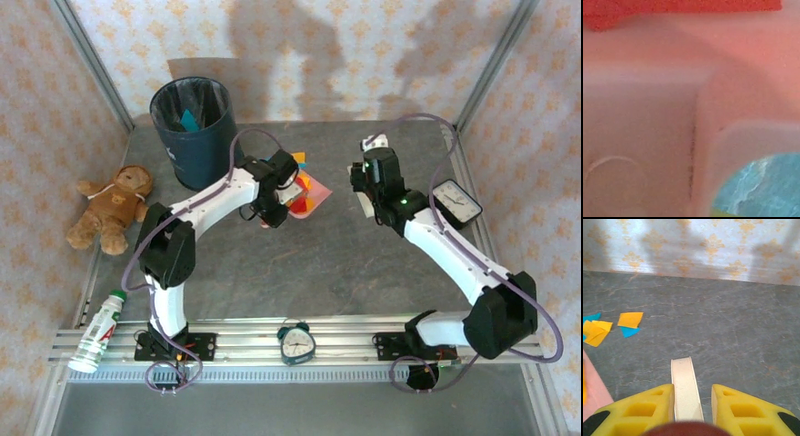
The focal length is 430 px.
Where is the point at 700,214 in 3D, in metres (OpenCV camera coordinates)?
(0.001, 0.015, 0.066)

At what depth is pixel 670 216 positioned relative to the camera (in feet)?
0.234

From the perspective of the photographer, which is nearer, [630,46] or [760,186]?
[630,46]

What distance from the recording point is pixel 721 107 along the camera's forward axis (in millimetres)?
57

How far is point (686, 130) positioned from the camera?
6.3cm

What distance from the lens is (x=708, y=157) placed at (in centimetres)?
5.8

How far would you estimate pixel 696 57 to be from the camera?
2.49 inches

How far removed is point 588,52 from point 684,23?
1.7 cm

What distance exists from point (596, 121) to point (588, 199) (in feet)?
0.049

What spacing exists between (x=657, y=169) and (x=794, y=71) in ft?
0.080

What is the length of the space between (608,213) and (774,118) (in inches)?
1.26

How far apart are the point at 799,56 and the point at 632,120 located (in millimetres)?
26

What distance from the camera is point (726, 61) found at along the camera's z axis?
6.4 centimetres

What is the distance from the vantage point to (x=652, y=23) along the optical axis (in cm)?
6.9

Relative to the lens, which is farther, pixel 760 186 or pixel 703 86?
pixel 760 186

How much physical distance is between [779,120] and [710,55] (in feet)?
0.049

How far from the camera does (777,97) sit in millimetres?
59

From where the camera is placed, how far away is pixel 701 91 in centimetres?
6.0

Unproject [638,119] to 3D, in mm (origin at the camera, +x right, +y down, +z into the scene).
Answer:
(-8, 2, 62)

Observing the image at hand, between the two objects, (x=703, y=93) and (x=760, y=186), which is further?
(x=760, y=186)

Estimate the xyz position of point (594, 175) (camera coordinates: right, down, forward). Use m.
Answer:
(-0.015, 0.010, 0.066)
